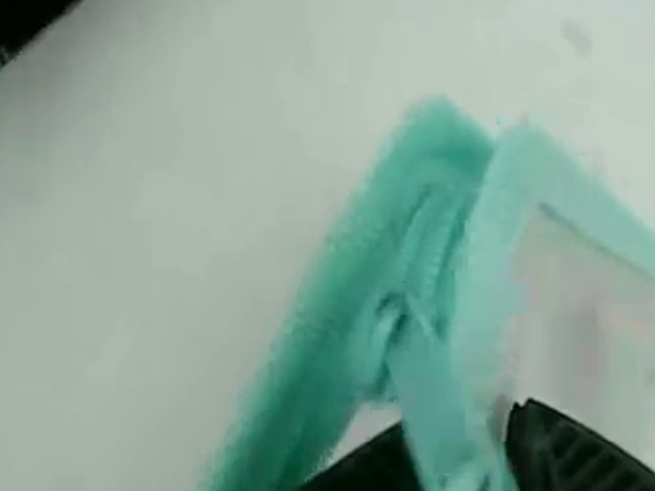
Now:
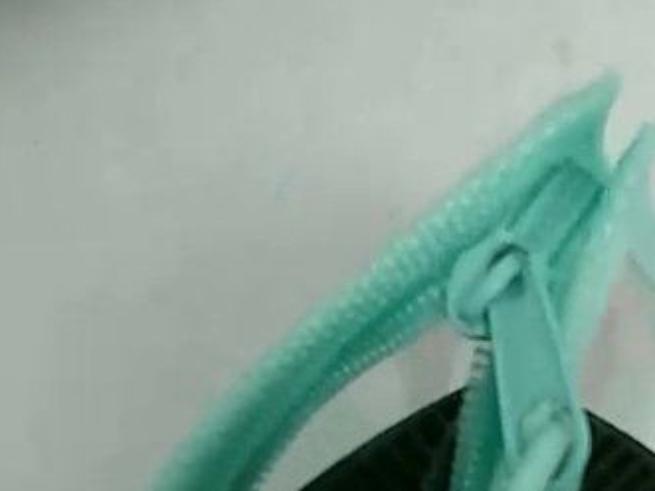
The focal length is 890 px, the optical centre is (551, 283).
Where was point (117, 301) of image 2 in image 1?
[154, 311]
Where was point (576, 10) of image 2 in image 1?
out of view
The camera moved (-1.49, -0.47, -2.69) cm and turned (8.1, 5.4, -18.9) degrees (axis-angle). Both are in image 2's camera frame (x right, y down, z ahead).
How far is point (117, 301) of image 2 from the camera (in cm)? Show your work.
Match in image 1: (154, 311)
Lens distortion: small
With the camera's turn undone = (154, 311) rotated by (-8.1, -5.4, 18.9) degrees = (40, 288)
Shift in x = 40 − 117 = -77 px
Pixels from centre = 40 − 551 = -511 px
Depth = (focal length × move right − pixels from centre × move ahead) ÷ shift = (890 × (-1.49) − (-511) × (-2.69)) ÷ (-77) = (-1326.1 − 1374.59) ÷ (-77) = -2700.69 ÷ (-77) = 35.1 cm
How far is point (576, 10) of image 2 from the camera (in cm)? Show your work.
Match in image 1: out of view, so can't triangulate
Estimated depth ≈ 33.5 cm
